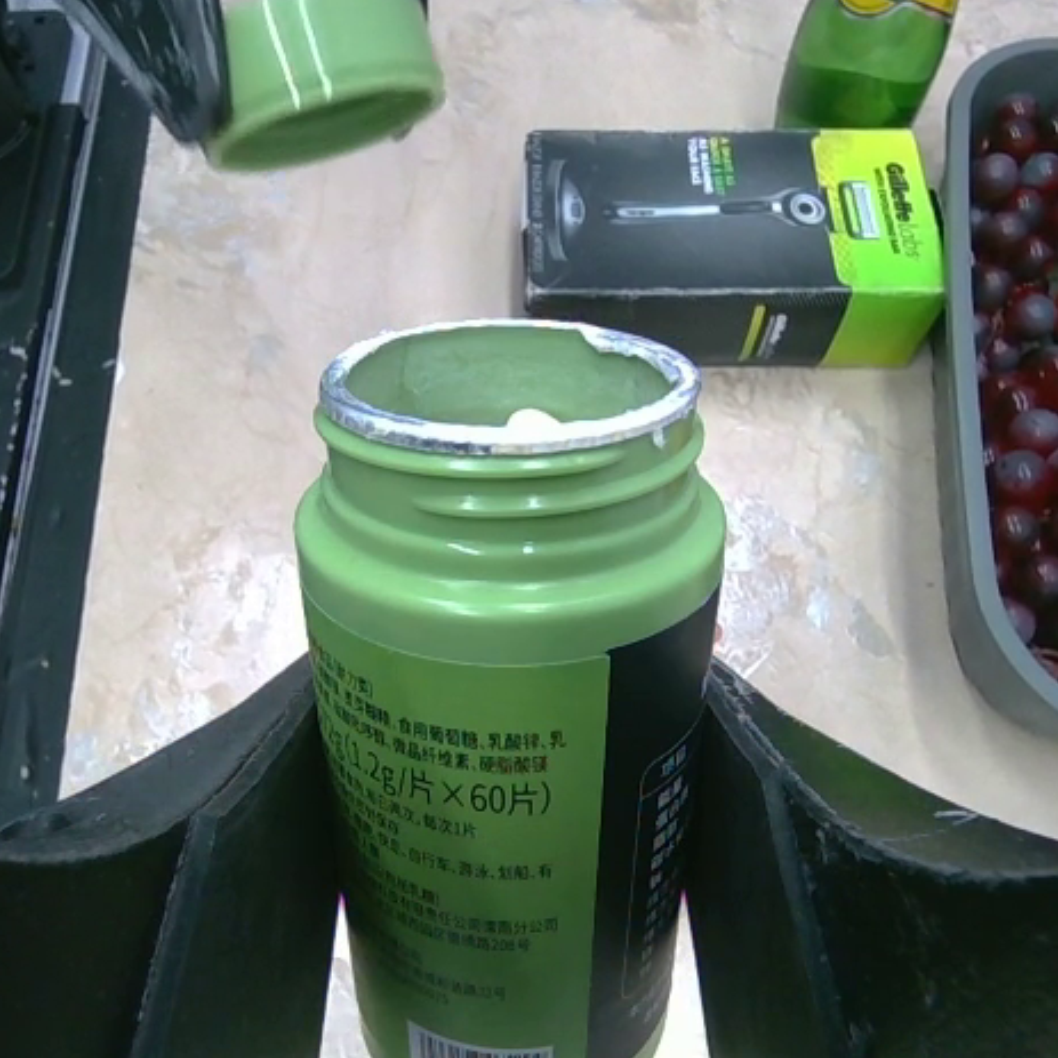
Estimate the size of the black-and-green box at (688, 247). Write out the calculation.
Real size ≈ 18.1 cm
Opposite edges: (524, 247), (940, 247)
Size in pixels = 940 - 524 = 416 px
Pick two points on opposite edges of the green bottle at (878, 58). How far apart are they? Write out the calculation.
Real size ≈ 6.6 cm
Opposite edges: (789, 58), (940, 58)
Size in pixels = 940 - 789 = 151 px
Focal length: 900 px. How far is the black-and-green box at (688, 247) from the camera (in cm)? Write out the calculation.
Distance = focal length * real size / size in pixels = 900 * 18.1 / 416 = 39.2 cm
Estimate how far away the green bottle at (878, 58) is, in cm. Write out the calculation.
Distance = focal length * real size / size in pixels = 900 * 6.6 / 151 = 39.3 cm
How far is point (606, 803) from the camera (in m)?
0.097
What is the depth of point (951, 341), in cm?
35.5
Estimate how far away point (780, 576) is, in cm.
38.2
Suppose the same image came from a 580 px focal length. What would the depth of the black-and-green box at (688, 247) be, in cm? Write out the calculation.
Distance = focal length * real size / size in pixels = 580 * 18.1 / 416 = 25.2 cm
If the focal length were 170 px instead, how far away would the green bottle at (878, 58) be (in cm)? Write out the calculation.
Distance = focal length * real size / size in pixels = 170 * 6.6 / 151 = 7.4 cm
